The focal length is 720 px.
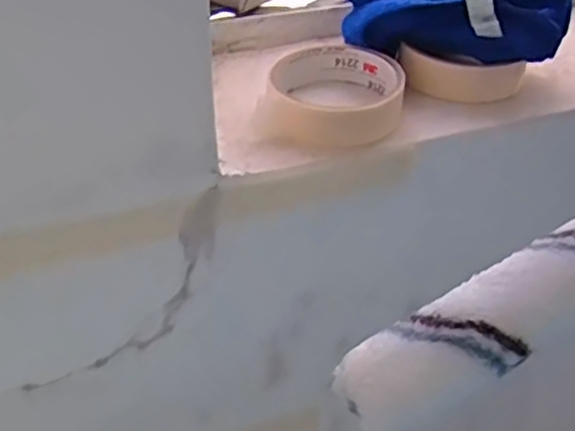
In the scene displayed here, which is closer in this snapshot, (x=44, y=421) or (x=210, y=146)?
(x=210, y=146)

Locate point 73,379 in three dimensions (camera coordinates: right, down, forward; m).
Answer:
(-0.126, 0.096, 0.434)

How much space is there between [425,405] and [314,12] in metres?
0.35

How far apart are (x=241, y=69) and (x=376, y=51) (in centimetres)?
9.6

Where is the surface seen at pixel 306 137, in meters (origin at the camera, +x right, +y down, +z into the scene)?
(0.012, -0.047, 0.425)

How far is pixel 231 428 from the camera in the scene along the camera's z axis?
1.686 ft

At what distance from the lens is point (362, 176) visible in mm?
435

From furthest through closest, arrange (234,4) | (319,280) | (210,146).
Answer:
(234,4)
(319,280)
(210,146)

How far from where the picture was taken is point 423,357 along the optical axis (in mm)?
251

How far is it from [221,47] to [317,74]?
0.255ft

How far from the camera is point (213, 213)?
0.40 meters

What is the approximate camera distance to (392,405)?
0.817 feet

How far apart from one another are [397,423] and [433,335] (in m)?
0.03

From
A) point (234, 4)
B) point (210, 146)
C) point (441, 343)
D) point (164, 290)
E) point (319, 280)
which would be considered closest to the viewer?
point (441, 343)

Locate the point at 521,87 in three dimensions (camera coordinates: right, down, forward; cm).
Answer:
(15.6, -8.6, 47.3)

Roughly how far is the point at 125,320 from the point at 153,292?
0.081ft

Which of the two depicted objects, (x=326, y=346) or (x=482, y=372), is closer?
(x=482, y=372)

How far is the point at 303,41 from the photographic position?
0.53 m

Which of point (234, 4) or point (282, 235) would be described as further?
point (234, 4)

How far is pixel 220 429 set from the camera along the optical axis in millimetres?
513

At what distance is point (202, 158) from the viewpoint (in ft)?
1.25

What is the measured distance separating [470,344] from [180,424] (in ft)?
0.98

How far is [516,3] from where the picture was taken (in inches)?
16.49
